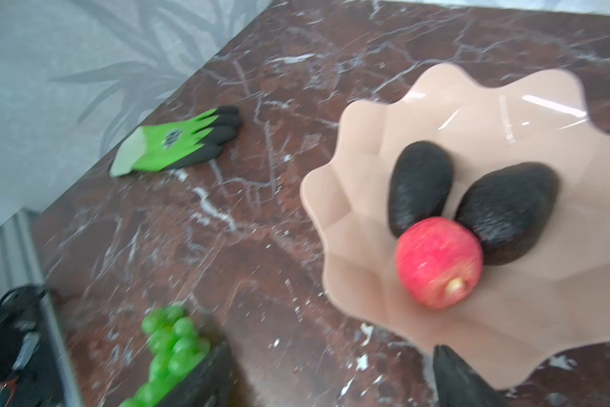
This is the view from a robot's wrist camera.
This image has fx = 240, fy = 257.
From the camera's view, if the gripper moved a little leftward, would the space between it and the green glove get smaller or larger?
smaller

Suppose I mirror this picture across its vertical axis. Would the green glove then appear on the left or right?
right

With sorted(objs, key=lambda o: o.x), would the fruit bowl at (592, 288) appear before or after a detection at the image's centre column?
after

